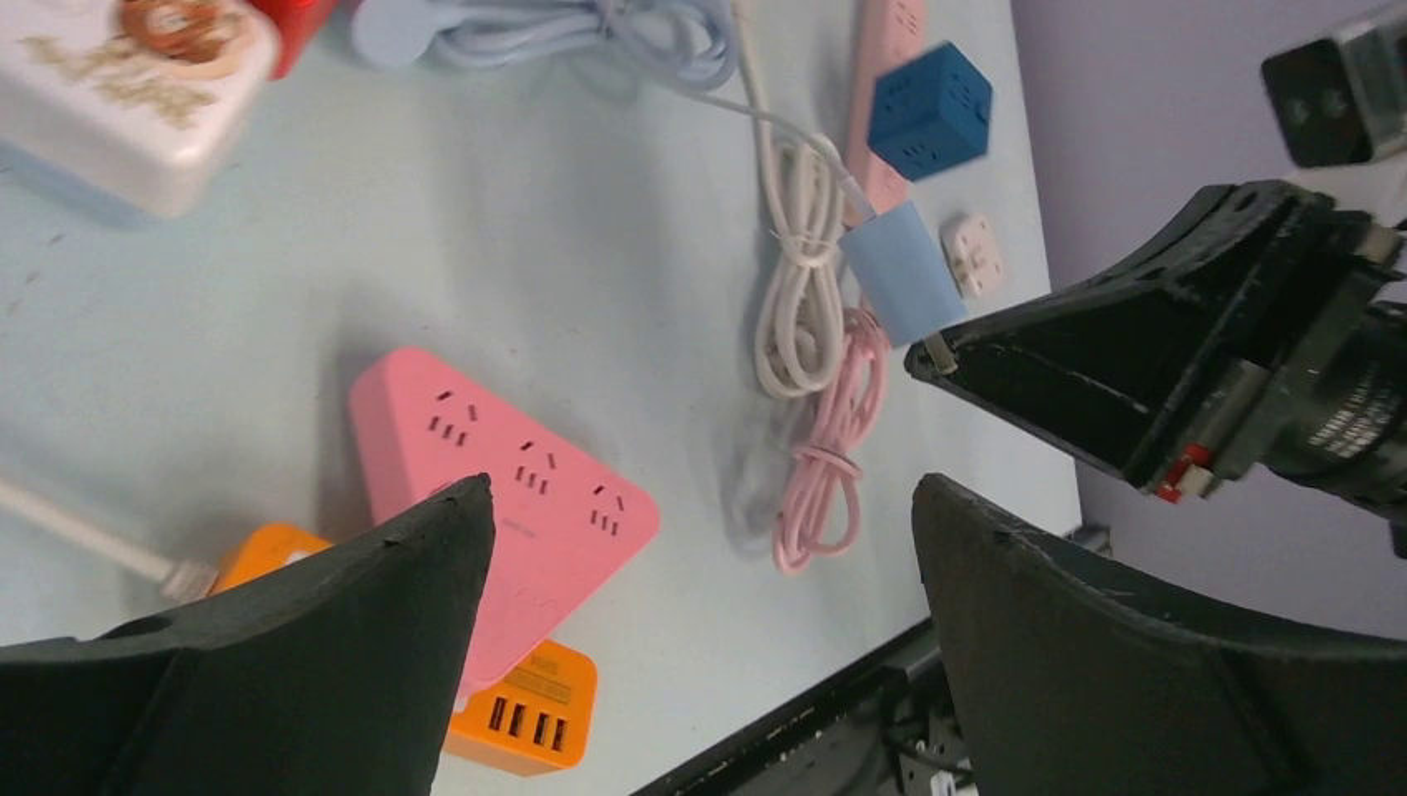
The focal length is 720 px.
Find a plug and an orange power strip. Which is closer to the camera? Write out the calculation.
Plug: at (969, 239), depth ≈ 59.7 cm
Orange power strip: at (520, 725), depth ≈ 29.2 cm
Depths: 29.2 < 59.7
Closer: orange power strip
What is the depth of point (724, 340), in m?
0.433
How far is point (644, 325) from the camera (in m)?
0.396
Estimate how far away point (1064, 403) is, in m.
0.238
